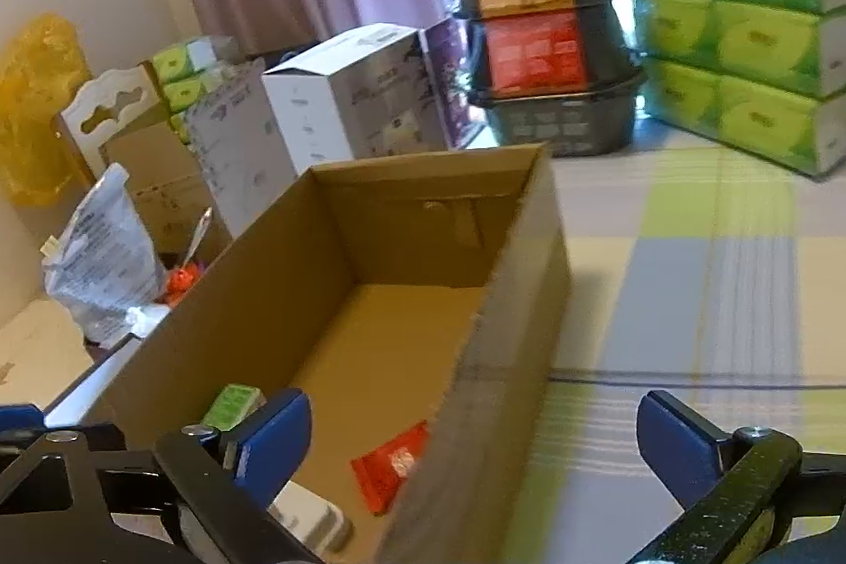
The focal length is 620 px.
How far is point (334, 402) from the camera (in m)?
0.454
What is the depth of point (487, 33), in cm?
63.7
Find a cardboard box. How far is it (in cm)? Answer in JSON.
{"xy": [354, 96], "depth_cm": 59.5}
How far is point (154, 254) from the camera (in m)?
1.162
